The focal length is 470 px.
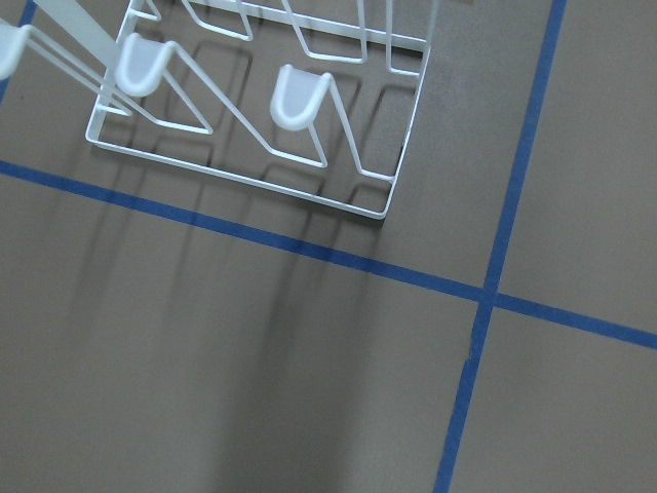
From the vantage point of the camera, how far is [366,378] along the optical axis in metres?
0.327

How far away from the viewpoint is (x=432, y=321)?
329mm

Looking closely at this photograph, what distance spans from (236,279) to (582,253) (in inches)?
9.56

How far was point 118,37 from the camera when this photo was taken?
366mm

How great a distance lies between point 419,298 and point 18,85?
1.147 ft

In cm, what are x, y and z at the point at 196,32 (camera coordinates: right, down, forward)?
(-10.3, -16.4, 36.6)

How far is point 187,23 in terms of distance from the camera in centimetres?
36.7

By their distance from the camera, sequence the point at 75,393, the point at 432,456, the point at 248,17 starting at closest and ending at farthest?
the point at 432,456
the point at 75,393
the point at 248,17

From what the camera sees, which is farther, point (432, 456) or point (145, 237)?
point (145, 237)

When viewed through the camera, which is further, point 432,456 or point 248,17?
point 248,17

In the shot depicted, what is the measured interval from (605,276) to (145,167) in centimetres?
33.8

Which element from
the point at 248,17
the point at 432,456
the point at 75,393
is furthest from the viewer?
the point at 248,17

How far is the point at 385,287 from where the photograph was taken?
33.4 centimetres

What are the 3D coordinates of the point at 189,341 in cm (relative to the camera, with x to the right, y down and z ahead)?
(-10.0, 6.9, 33.9)

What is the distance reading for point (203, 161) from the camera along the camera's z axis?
1.160 ft

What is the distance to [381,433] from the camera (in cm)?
32.2

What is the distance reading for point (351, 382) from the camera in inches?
12.91

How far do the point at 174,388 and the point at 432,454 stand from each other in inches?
7.24

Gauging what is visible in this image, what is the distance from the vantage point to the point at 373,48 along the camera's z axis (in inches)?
14.02

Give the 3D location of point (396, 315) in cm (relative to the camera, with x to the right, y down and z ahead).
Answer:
(4.7, 4.9, 33.1)

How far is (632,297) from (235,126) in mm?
305

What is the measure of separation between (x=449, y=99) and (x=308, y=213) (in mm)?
133
